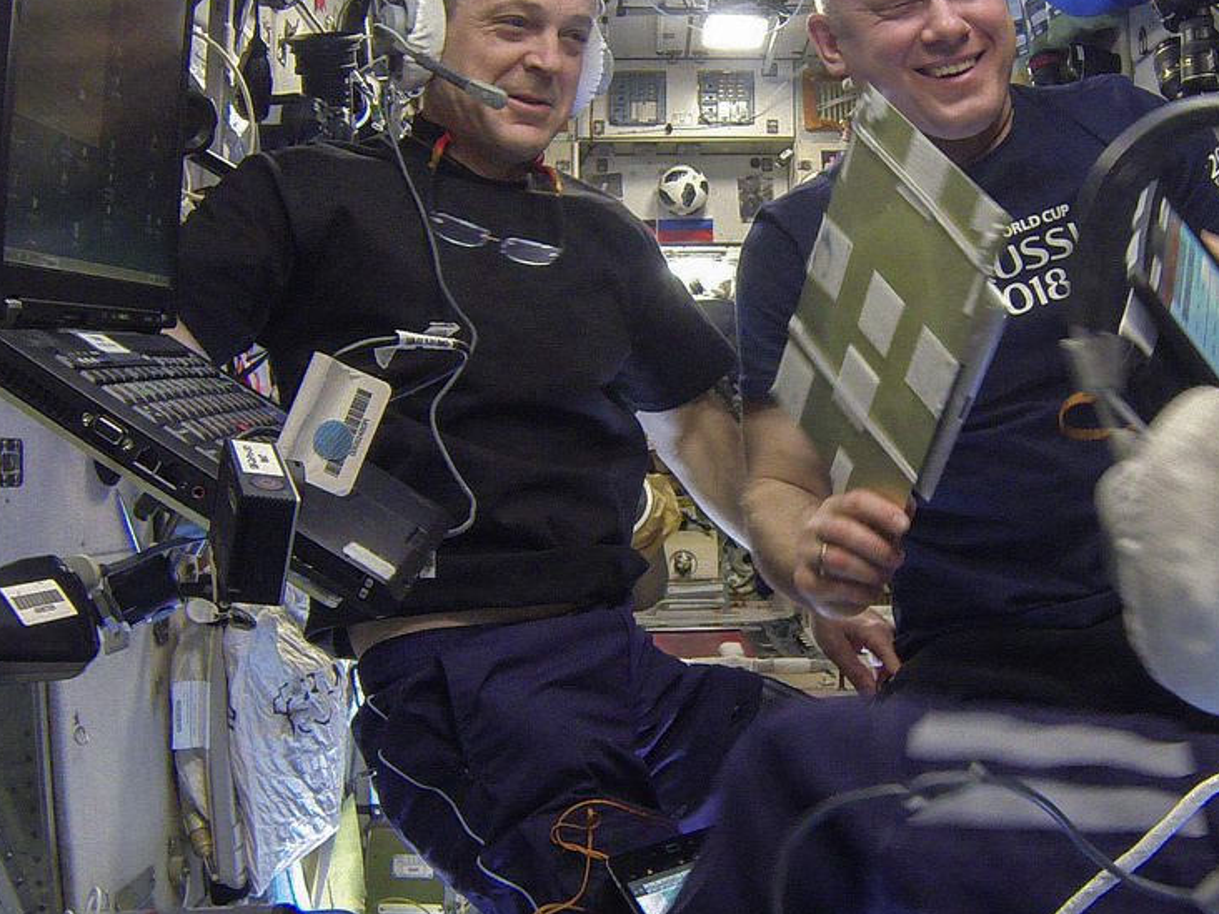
Prompt: Q: distance between the dark blue trousers seen at x=542, y=764 and the man wearing headset seen at x=503, y=450?
Response: 1.0 feet

